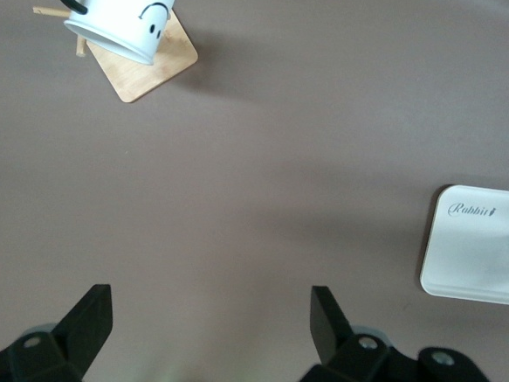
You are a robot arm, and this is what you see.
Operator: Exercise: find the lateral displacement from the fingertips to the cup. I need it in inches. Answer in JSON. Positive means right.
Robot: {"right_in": -3.4}
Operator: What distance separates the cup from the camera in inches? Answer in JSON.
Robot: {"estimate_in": 11.6}
